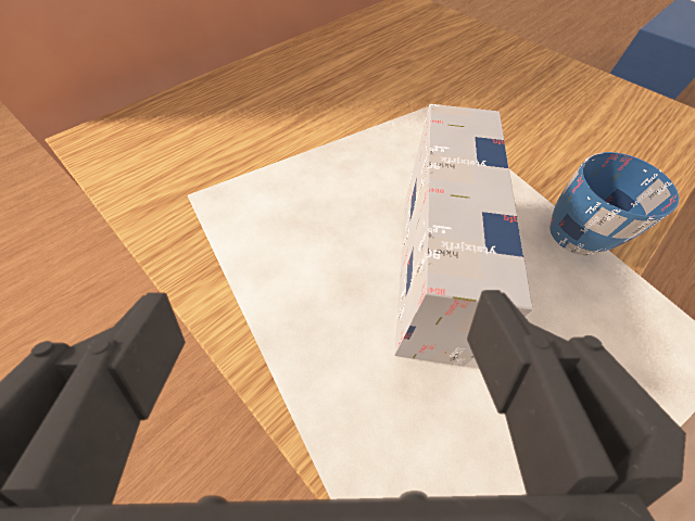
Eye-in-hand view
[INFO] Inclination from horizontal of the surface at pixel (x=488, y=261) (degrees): 0
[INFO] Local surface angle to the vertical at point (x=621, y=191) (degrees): 6
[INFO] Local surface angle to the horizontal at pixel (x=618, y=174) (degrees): 88
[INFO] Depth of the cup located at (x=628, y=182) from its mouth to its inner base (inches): 2.8
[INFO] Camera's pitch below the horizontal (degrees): 58
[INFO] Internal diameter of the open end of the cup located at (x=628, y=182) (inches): 3.1
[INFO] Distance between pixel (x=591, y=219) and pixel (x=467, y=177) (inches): 6.0
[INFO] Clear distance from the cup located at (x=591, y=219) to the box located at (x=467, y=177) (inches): 3.5
